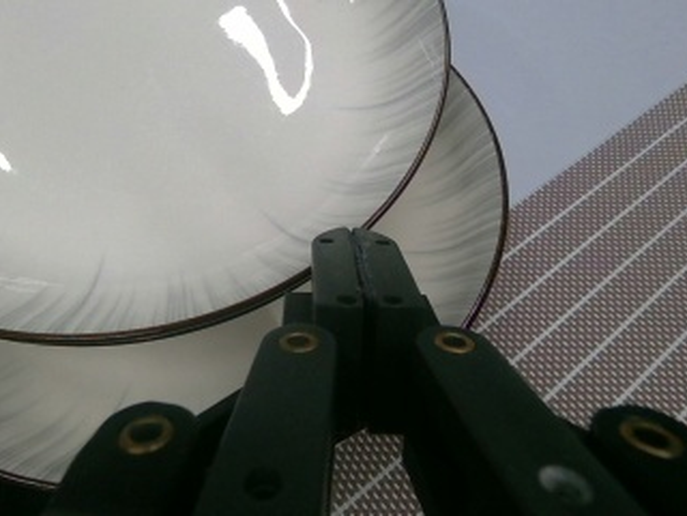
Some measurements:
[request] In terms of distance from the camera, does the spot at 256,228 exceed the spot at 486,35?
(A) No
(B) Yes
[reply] A
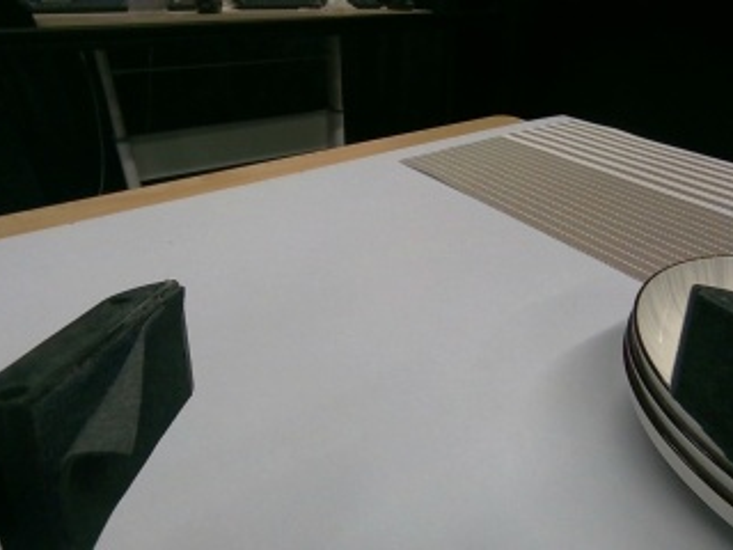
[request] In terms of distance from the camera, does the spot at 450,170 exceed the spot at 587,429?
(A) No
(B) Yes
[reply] B
